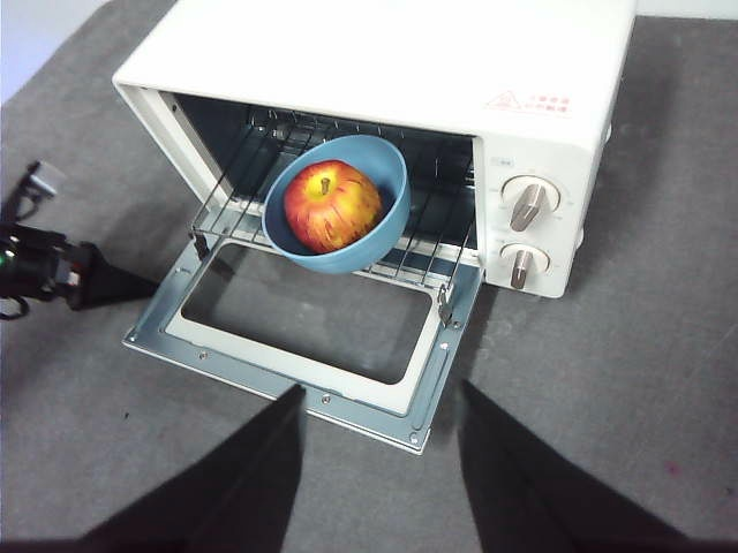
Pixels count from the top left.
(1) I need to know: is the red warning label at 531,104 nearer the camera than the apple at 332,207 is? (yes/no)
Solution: Yes.
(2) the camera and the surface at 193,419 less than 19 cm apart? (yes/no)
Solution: No.
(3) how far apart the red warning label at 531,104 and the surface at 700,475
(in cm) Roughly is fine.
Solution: 29 cm.
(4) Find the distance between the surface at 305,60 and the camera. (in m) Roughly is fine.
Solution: 0.37 m.
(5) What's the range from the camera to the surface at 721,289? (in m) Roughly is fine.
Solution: 0.44 m.
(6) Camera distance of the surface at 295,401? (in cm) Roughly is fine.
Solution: 11 cm.
